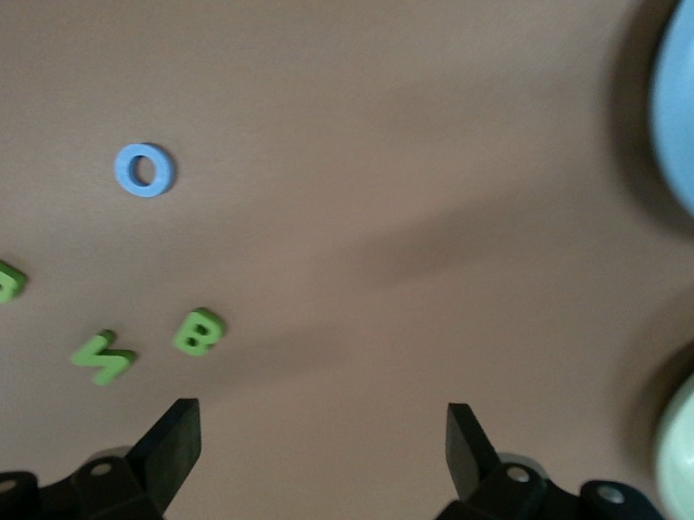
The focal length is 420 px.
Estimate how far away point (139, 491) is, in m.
0.10
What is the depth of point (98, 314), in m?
0.29
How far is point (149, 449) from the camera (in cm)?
12.0
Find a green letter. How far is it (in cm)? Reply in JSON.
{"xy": [203, 327], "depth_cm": 29.5}
